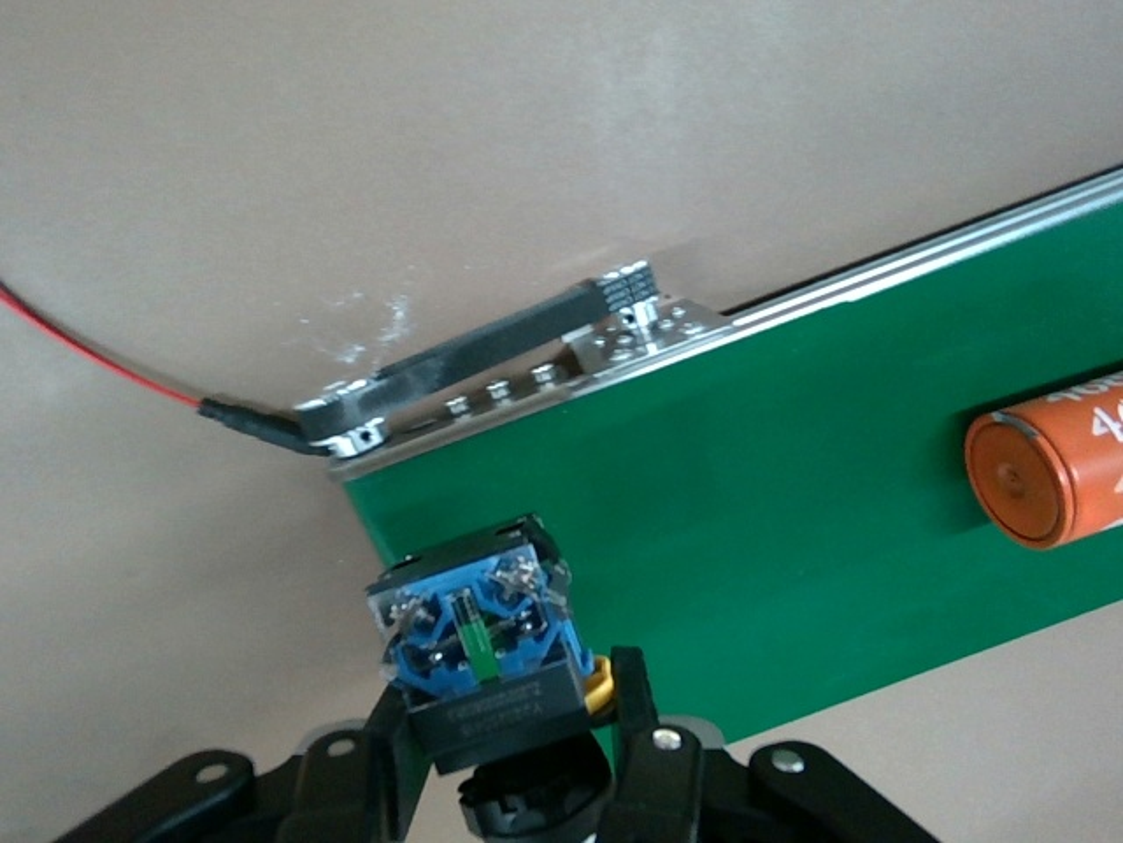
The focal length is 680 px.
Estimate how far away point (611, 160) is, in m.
0.26
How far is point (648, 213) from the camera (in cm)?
26.2
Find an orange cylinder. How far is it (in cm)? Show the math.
Location: (1043, 455)
Edges: (1037, 400), (1081, 537)
Span in pixels = √((1081 - 1037)² + (537 - 400)²) = 144 px
Real span ≈ 4.3 cm
Depth = focal length · real span / span in pixels = 680 · 4.3 / 144 = 20.3 cm
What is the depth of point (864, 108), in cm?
25.8
